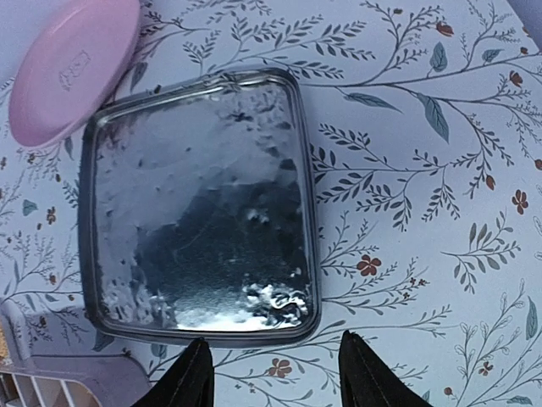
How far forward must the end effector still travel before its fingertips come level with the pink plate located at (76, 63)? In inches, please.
8.4 inches.

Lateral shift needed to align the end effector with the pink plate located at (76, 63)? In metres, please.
0.209 metres to the left.

